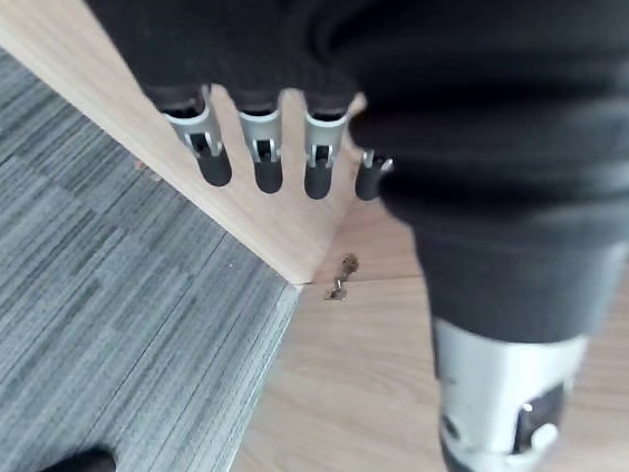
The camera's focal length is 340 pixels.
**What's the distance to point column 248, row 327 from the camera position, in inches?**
26.6 inches

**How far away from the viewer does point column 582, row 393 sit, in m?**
0.331 metres

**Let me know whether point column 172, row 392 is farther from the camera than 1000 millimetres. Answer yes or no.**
no

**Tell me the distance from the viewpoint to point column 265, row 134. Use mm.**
169 millimetres

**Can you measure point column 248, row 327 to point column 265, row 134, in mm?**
569 millimetres

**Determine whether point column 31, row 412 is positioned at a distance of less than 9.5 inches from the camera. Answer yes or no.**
no

